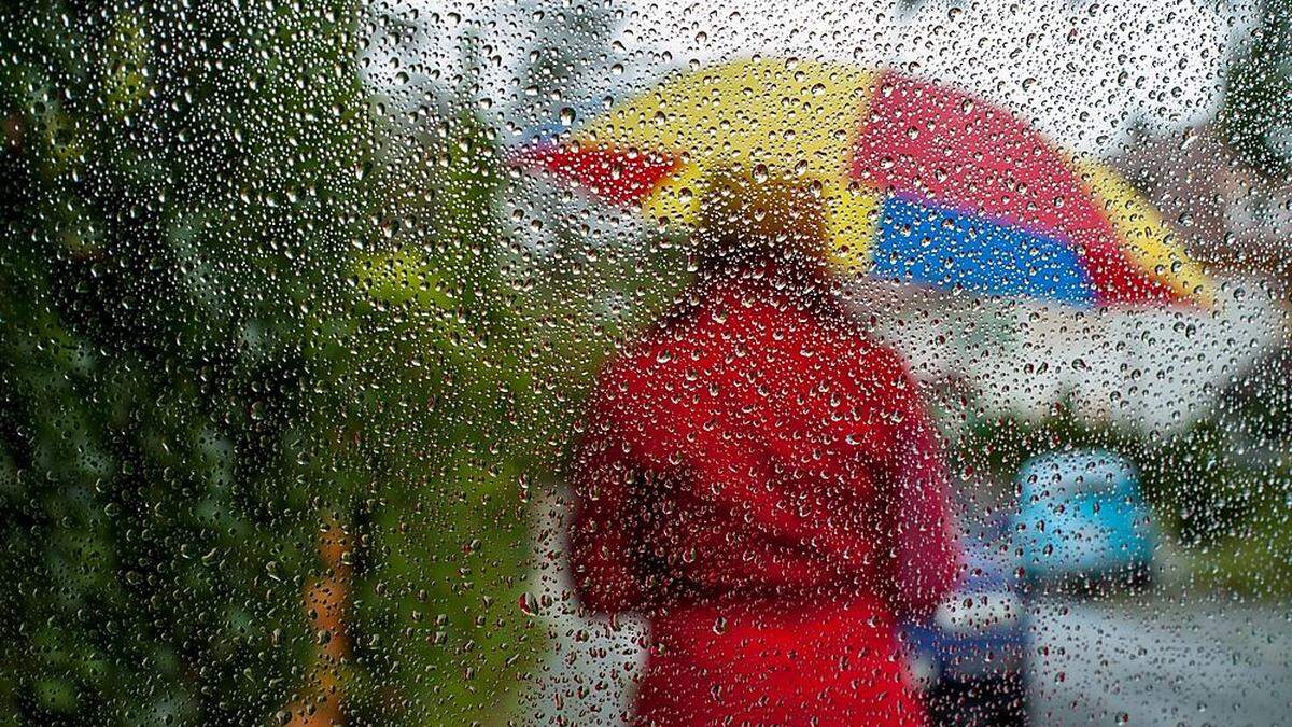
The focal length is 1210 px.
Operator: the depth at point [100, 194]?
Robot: 66.3 inches.
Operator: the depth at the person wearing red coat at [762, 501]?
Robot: 68.7 inches.
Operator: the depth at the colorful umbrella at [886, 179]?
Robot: 67.9 inches.
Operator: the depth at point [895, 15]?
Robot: 66.9 inches.
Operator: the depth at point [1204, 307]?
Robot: 68.9 inches.
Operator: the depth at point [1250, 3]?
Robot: 68.6 inches.
